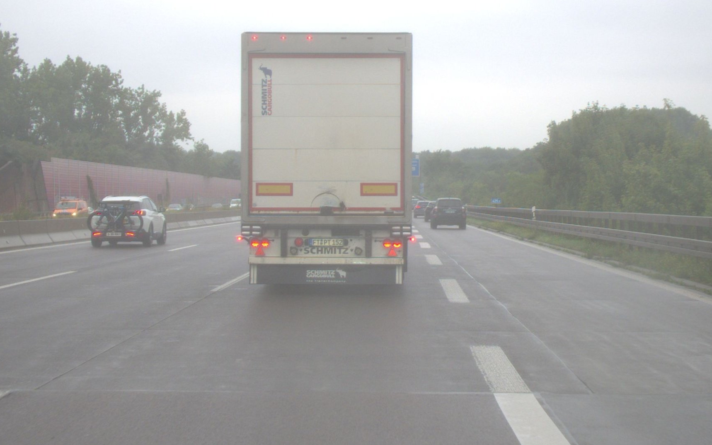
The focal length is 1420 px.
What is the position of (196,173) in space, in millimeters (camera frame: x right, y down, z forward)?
(-2304, -708, 20475)

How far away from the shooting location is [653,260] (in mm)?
30101

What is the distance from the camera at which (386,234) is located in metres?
20.5

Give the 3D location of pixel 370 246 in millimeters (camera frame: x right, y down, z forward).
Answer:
(206, 348, 20532)

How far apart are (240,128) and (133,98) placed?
1.58 meters

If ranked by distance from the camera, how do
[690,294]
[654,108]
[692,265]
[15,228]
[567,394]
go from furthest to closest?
[654,108], [15,228], [692,265], [690,294], [567,394]

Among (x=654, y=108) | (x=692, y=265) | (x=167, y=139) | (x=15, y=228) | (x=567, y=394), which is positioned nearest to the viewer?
(x=567, y=394)

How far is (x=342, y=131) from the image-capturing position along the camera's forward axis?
67.3ft

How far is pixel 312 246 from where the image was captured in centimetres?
2049

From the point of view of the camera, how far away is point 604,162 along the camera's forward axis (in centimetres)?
7144

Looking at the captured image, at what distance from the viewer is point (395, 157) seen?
807 inches

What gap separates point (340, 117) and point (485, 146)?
84.1 inches

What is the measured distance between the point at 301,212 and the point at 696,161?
40.9 meters

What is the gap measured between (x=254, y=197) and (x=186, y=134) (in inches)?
52.2

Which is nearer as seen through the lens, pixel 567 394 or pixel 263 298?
pixel 567 394

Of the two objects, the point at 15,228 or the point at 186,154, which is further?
the point at 15,228

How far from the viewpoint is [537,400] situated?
1066 cm

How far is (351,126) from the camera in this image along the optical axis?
20.5 meters

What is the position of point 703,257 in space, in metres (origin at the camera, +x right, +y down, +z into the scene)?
(6.82, 0.68, 27.81)

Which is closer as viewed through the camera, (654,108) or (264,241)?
(264,241)

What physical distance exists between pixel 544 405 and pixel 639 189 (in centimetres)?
5007

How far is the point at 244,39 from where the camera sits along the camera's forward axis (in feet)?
66.9

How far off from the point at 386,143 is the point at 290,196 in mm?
1586
